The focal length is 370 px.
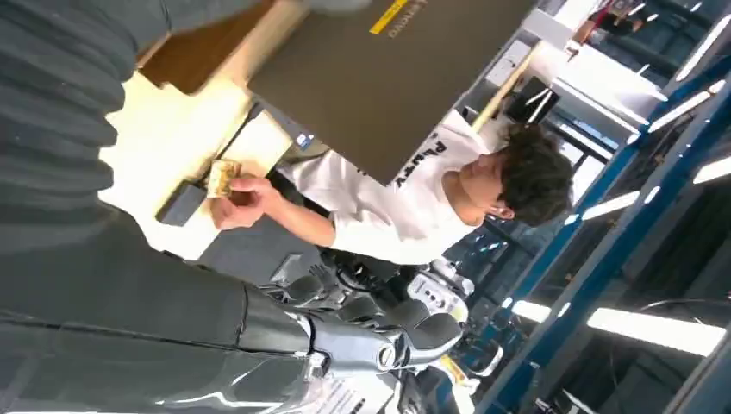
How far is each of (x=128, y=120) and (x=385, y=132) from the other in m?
0.269

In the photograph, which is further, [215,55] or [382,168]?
[382,168]

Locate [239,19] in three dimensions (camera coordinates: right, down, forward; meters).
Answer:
(-0.087, -0.130, 0.254)

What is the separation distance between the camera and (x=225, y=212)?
0.572 metres

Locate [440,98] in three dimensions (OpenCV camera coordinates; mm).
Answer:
(76, -114, 385)

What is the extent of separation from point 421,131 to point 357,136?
69mm

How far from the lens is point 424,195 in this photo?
102.0cm

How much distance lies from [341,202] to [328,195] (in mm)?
40

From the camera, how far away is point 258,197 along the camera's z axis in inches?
24.81

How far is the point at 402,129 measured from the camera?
15.23 inches

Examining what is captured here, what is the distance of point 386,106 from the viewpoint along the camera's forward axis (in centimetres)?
40.2

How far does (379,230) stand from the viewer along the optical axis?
94.4 cm

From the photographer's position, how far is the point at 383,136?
39.1 centimetres

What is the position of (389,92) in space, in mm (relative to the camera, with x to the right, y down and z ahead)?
(25, -127, 406)

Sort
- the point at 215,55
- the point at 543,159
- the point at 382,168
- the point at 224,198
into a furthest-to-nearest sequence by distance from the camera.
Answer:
the point at 543,159 > the point at 224,198 > the point at 382,168 > the point at 215,55

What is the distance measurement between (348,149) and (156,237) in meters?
0.334

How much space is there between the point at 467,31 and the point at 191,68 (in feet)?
0.944

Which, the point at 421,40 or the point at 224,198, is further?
the point at 224,198

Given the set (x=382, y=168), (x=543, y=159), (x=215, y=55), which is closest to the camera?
(x=215, y=55)

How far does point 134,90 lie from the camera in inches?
14.67

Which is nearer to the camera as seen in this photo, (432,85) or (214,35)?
(214,35)

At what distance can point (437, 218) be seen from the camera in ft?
3.296

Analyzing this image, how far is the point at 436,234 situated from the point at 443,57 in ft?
2.164
